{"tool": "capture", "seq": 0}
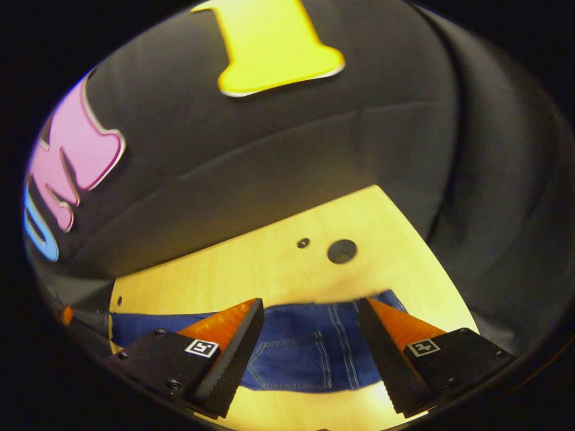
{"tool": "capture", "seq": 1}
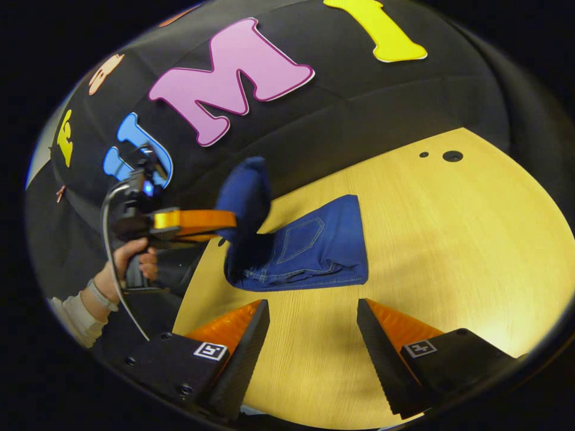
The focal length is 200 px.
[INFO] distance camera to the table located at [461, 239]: 7.7 inches.
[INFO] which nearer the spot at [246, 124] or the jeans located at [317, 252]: The jeans located at [317, 252].
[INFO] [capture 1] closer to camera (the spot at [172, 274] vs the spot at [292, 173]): The spot at [292, 173].
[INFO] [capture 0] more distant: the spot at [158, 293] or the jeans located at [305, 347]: The spot at [158, 293].
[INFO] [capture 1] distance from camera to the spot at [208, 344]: 2.6 inches.
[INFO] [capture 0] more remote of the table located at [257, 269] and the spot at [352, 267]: The table located at [257, 269].
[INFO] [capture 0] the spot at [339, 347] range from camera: 7.2 inches.
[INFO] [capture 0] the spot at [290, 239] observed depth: 14.5 inches.
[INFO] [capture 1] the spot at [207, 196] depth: 25.1 inches.
